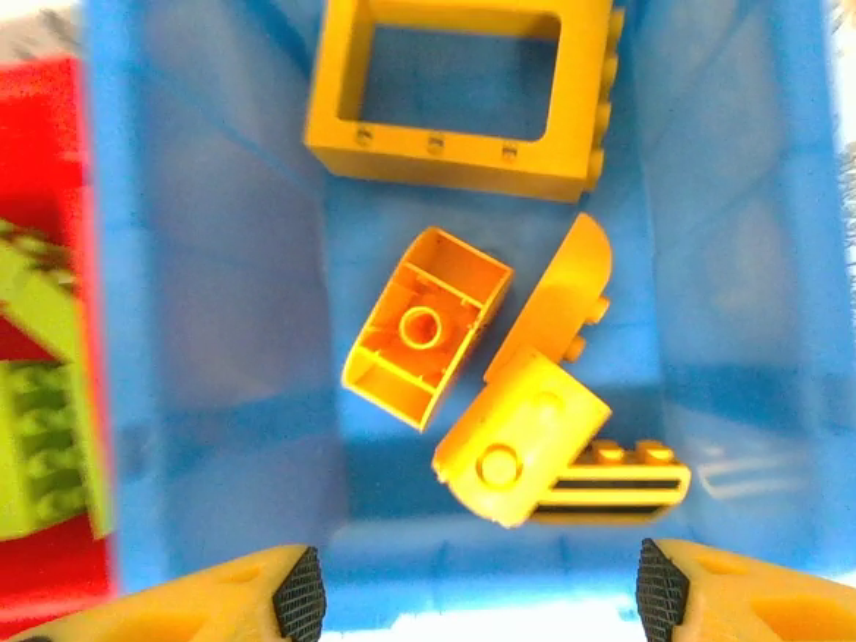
**Question:** A pointer held at the green lego at pixel (37, 279) should indicate the orange-yellow lego at pixel (444, 292). Which way in the image does it aim horizontally, right or left?
**Answer:** right

**Question:** To guard the green lego at pixel (37, 279) against a sideways collision with the orange-yellow lego at pixel (444, 292), on which side of the green lego at pixel (37, 279) should a bumper go, left or right?
**Answer:** right

